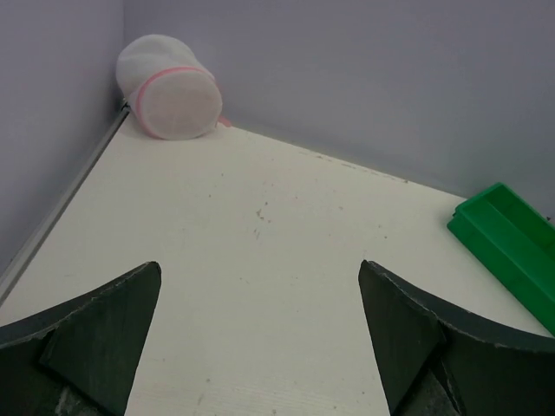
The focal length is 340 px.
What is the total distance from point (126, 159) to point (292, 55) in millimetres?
378

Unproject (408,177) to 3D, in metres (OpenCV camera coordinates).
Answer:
(0.328, -0.088, 0.881)

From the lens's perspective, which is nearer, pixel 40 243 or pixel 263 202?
pixel 40 243

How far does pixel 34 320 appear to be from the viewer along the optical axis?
0.08 m

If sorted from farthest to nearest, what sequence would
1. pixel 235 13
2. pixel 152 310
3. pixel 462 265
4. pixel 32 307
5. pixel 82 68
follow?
pixel 462 265
pixel 235 13
pixel 82 68
pixel 32 307
pixel 152 310

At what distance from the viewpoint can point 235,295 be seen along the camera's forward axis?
0.51 m

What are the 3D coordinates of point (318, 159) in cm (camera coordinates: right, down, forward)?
(8.2, -12.0, 78.5)

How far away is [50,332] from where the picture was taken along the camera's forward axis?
76 millimetres

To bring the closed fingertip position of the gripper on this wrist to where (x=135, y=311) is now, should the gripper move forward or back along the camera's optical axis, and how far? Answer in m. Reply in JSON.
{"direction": "back", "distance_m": 0.029}

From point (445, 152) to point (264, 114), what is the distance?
0.45 metres

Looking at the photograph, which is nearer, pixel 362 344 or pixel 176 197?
pixel 362 344

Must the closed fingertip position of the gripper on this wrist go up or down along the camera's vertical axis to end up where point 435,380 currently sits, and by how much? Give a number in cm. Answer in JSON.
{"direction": "down", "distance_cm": 1.7}

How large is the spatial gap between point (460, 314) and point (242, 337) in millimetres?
424

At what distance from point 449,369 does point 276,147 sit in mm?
712

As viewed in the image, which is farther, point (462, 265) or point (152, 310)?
point (462, 265)

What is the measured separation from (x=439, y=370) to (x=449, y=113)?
0.78 meters

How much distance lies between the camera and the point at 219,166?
66.9 cm

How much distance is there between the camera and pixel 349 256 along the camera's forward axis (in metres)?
0.63

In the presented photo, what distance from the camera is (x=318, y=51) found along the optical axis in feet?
2.17

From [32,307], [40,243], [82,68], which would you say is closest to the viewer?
[32,307]

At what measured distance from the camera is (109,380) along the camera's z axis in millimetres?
101

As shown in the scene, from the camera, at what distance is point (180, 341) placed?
1.456 feet

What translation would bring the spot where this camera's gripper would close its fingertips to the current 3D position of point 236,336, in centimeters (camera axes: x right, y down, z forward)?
(-5.7, 15.2, 32.3)

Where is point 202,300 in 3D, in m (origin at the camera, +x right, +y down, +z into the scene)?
(-0.117, 0.129, 0.488)

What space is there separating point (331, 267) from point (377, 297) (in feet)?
1.58

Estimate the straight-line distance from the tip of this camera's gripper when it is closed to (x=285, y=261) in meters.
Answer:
0.43

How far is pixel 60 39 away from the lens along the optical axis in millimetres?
454
